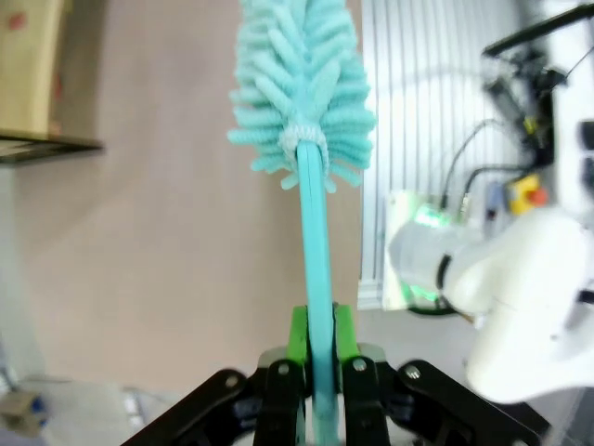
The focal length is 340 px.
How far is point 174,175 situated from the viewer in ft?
1.526

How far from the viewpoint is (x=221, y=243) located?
49.0cm

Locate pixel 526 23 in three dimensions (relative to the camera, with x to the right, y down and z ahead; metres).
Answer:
(0.585, -0.528, 0.607)

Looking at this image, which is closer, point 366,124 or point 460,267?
point 366,124

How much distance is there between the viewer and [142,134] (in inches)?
17.65

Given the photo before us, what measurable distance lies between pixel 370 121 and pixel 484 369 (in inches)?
13.63

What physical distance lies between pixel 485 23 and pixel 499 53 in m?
0.218

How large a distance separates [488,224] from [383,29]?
0.478 metres

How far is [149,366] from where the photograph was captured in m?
0.505

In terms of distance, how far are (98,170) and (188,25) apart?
0.853 feet

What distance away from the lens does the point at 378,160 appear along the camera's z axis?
63.4 cm

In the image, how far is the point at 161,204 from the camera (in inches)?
18.49

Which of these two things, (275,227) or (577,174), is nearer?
(275,227)

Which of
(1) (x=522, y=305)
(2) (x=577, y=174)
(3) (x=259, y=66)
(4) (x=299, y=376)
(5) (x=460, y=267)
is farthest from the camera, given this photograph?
(2) (x=577, y=174)

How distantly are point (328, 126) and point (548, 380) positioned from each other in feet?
1.307

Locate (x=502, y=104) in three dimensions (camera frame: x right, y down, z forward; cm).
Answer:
(46.1, -28.2, 63.3)

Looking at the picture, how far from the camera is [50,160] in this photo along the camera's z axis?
0.433 meters

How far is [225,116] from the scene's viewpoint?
46.0 cm

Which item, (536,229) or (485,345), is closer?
(536,229)

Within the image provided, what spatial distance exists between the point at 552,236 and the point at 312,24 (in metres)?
0.340

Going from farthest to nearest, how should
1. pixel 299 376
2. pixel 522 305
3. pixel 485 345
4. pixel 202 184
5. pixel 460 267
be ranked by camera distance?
pixel 202 184, pixel 460 267, pixel 485 345, pixel 522 305, pixel 299 376

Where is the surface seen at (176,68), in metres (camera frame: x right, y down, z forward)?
(-0.182, -0.237, 0.437)
